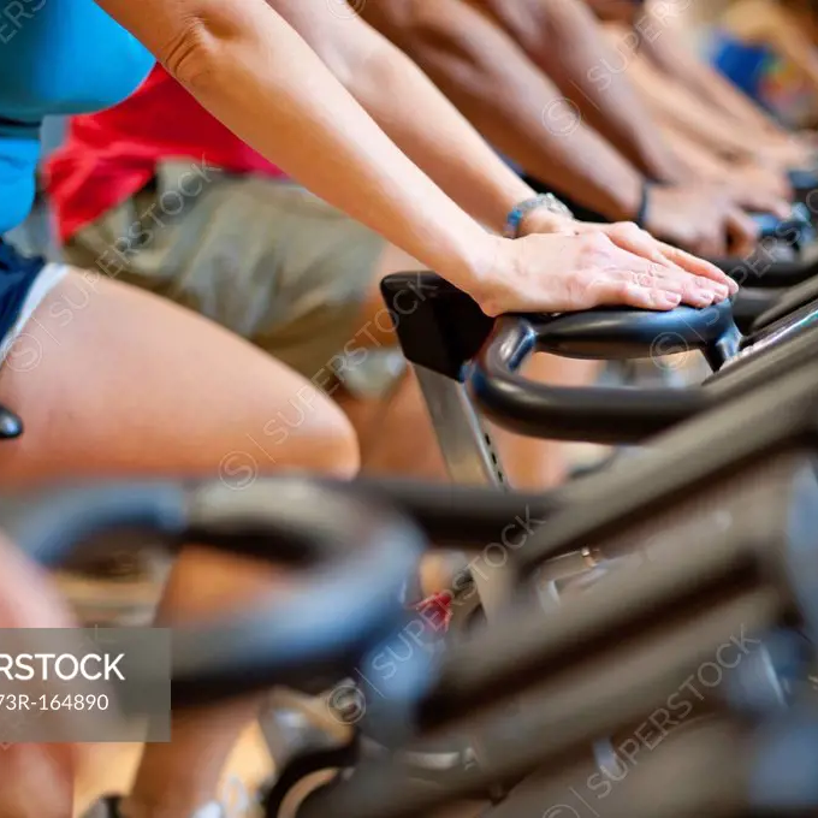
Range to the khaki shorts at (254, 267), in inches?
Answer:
85.7in
